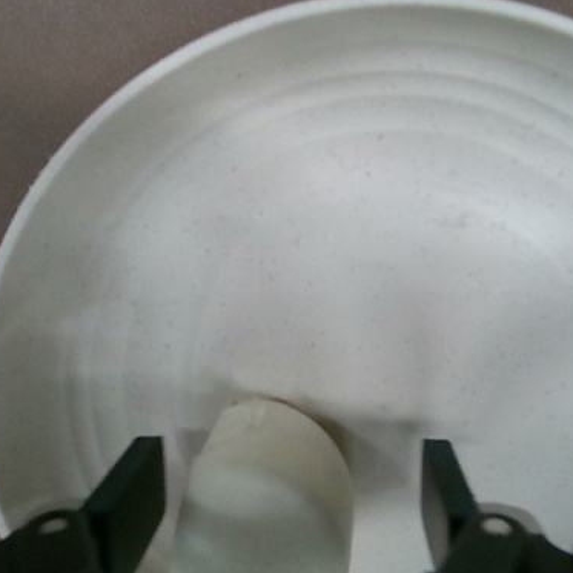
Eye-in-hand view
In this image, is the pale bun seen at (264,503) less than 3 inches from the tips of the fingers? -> Yes.
